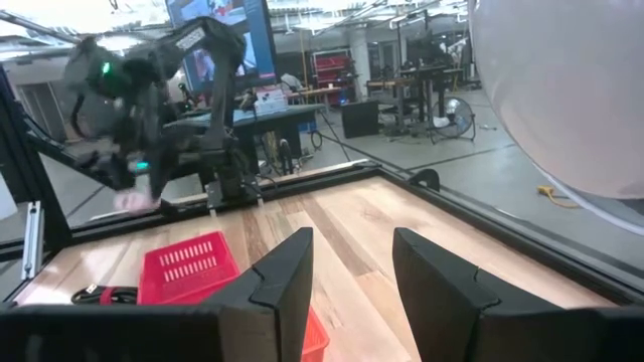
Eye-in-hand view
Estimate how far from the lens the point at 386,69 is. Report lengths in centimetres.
421.1 centimetres

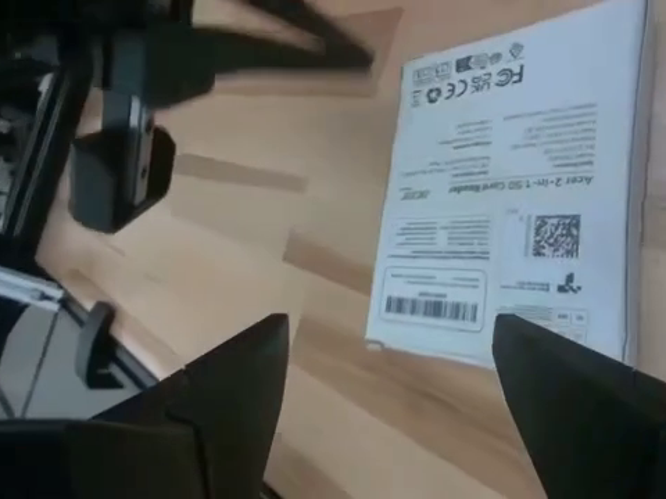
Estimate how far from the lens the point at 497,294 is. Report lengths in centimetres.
15.0 centimetres

